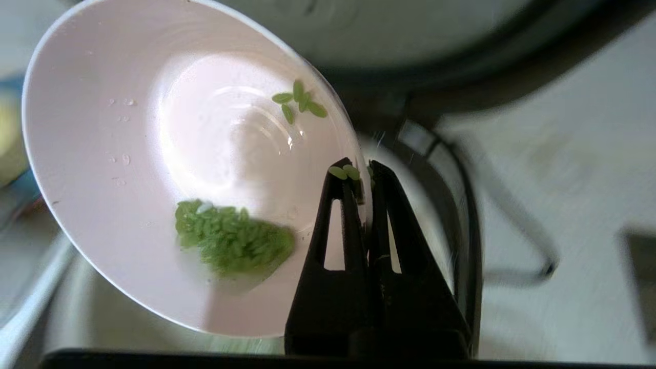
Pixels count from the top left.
which one closer to camera, point (89, 126) or point (545, 340)? Answer in a sentence. Between point (89, 126) and point (545, 340), the one closer to the camera is point (89, 126).
Range to point (594, 241)? A rough figure will do. Answer in a sentence. As far as I can tell, point (594, 241) is 37 centimetres from the camera.
Distance of point (560, 172) from the lens? A rough figure will do. Answer in a sentence. Point (560, 172) appears at a camera distance of 41 centimetres.
In this photo, does point (140, 80) lie less than 10 centimetres from the point the shot was taken from? Yes or no? No
Work out how far point (131, 201) is from the camera's viewpoint. A rough figure will do. Answer in a sentence. The scene depth at point (131, 201) is 17 centimetres.
